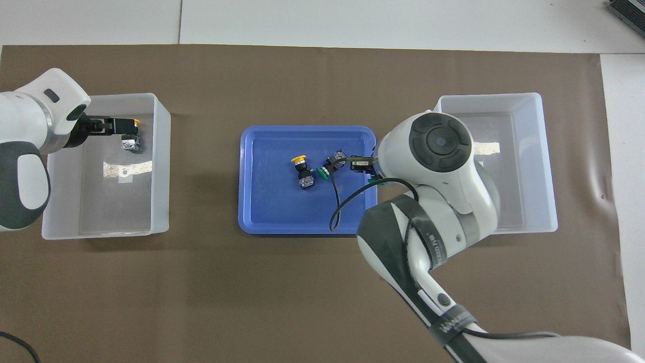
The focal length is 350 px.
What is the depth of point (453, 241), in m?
0.41
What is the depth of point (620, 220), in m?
0.86
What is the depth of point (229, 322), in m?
0.82
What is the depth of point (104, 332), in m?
0.82
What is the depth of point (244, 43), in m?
0.93
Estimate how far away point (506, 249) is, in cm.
85.7
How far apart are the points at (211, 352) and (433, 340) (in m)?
0.53
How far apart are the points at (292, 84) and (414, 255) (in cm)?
65.0
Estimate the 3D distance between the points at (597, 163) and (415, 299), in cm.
81.1
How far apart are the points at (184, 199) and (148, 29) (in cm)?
48.0
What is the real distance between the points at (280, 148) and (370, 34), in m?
0.40
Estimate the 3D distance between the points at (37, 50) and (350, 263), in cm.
100.9
